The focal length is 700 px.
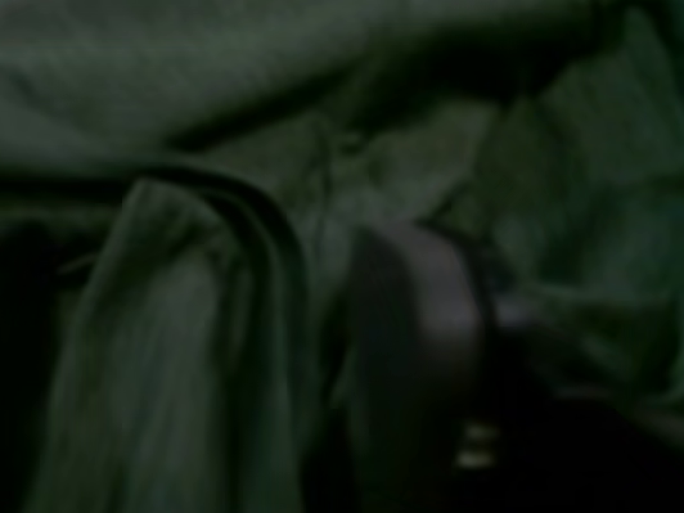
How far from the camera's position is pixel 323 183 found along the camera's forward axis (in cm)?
17.7

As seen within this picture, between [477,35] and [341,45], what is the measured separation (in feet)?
0.13

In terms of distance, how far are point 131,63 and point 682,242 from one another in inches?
6.31

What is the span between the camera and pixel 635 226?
0.701ft

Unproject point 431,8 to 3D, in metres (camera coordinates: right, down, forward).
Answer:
(0.021, -0.062, 0.187)

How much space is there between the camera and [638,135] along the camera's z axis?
0.741 feet

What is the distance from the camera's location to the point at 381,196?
0.18m

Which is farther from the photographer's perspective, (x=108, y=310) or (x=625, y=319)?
(x=625, y=319)

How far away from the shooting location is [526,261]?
0.19 m

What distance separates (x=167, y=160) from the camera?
0.14 metres

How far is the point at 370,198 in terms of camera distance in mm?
178

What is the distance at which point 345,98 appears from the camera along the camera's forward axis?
17.9 centimetres

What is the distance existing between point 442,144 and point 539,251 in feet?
0.12

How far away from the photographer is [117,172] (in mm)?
132

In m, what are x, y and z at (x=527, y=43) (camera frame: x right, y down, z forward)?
(0.049, -0.058, 0.206)

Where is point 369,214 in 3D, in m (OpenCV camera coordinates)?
(0.006, -0.010, 0.173)

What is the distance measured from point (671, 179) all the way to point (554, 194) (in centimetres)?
4.2

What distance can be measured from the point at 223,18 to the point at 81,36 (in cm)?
3.5

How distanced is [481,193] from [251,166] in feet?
0.21
